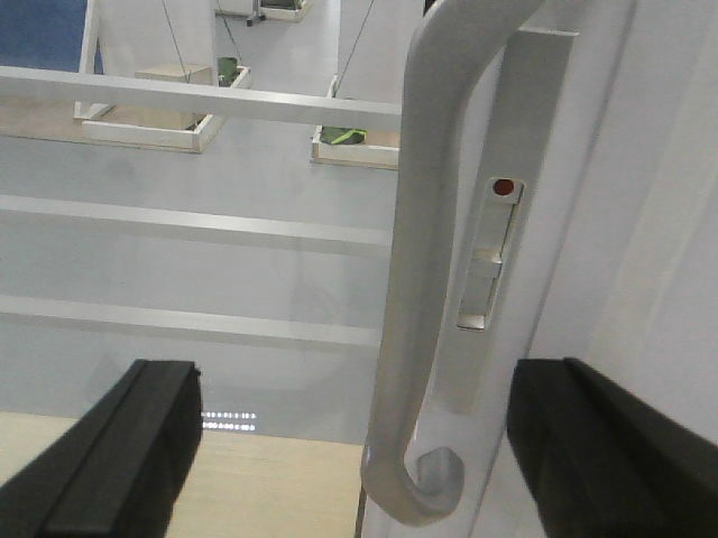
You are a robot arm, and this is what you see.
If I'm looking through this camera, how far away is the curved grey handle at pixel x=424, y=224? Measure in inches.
8.6 in
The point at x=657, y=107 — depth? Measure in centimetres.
24.6 cm
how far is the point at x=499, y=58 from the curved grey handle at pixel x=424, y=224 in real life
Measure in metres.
0.078 m
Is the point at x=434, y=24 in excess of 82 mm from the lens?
yes
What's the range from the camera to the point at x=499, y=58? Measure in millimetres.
233 mm
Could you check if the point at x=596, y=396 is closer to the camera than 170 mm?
yes
